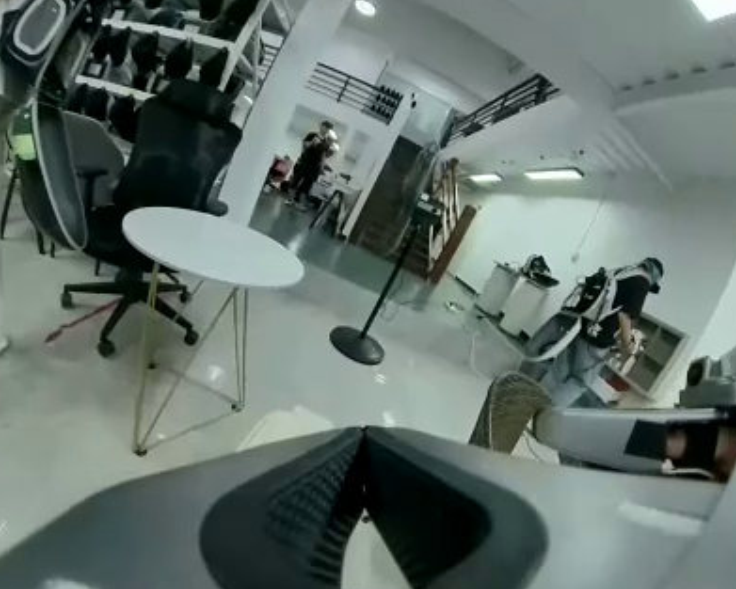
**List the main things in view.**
Round table, office chair, standing fan, people, stairs, gripper

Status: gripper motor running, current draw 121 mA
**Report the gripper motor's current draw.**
The gripper motor's current draw is 121 mA.

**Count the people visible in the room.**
Two people

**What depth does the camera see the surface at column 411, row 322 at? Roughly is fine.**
Depth: 2.37 m.

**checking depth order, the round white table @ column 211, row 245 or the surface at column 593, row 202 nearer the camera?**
The round white table @ column 211, row 245 is nearer the lens.

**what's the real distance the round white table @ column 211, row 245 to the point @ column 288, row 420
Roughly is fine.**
0.46 m or so.

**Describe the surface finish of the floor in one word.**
Glossy

